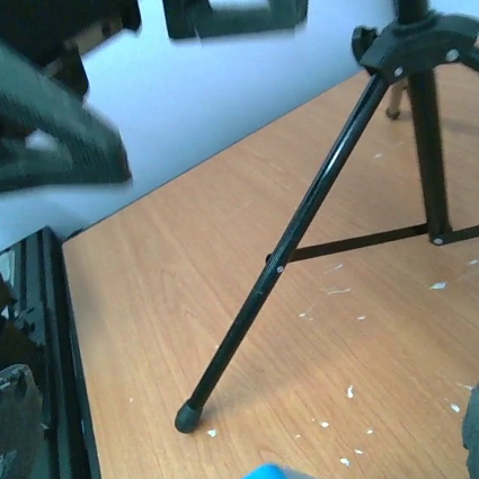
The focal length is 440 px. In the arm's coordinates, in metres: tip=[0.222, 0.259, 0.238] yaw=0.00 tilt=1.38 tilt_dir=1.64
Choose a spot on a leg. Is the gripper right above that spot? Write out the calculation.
Leg: at (189, 413)
Going straight down, the gripper lands: below the image
Offset right in the image ≈ -0.126 m
Offset up in the image ≈ 0.128 m
Image right, in the arm's axes = (cos(yaw), sin(yaw)) = (cos(0.00), sin(0.00)) = (1.000, 0.000)
Image up, in the arm's axes = (-sin(yaw), cos(yaw)) = (0.000, 1.000)
Move = offset right × image right + offset up × image up = -0.126 × (1.000, 0.000) + 0.128 × (0.000, 1.000) = (-0.126, 0.128) m
New position = tip + move = (0.222, 0.259) + (-0.126, 0.128) = (0.096, 0.387) m
Length of the move = √((-0.126)² + 0.128²) = 0.180 m
Lined up (within 0.02 m)? 0.180 ≥ 0.02, so no
